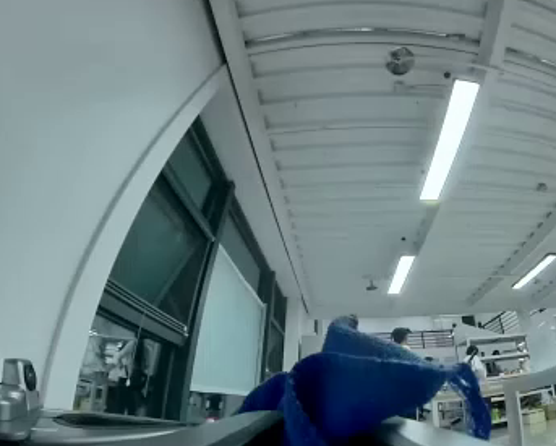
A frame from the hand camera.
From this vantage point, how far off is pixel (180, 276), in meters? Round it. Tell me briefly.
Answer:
The distance from the camera to pixel (180, 276) is 1.6 m.
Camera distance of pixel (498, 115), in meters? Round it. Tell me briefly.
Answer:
The range from the camera to pixel (498, 115) is 1.7 m.
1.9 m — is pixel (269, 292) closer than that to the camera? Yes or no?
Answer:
No.
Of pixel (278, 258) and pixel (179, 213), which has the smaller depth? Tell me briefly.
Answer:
In the depth comparison of pixel (278, 258) and pixel (179, 213), the closer one is pixel (179, 213).
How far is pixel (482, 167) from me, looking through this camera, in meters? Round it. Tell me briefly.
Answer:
The depth of pixel (482, 167) is 2.1 m.
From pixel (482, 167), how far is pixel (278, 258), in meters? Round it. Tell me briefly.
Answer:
As the crow flies, pixel (482, 167) to pixel (278, 258) is 2.6 m.
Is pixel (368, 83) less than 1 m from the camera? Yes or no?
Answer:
No.
